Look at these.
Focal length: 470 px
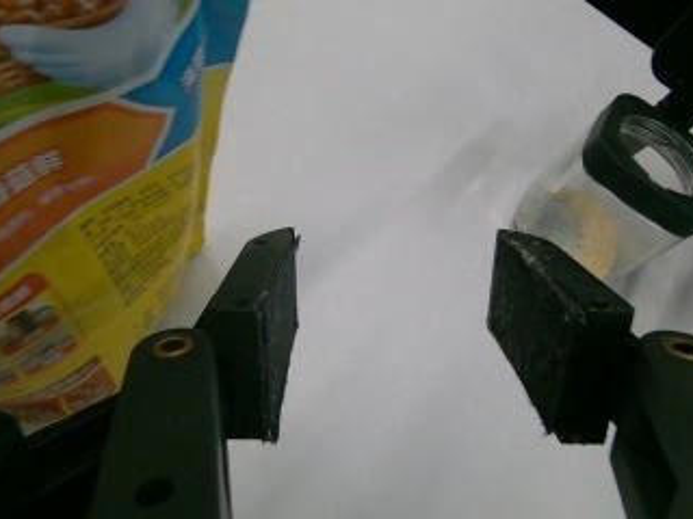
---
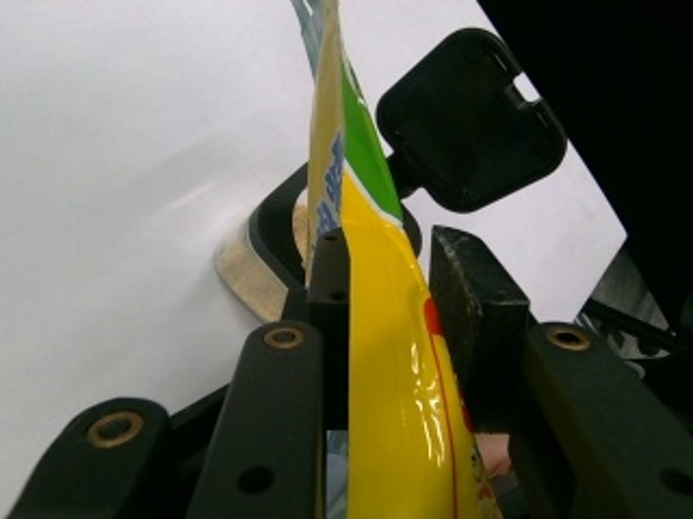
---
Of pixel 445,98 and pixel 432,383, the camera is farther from pixel 445,98.
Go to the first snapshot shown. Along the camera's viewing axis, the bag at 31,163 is 0.097 m out.
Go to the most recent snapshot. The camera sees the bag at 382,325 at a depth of 0.086 m.
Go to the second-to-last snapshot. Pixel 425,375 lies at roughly 0.234 m from the camera.
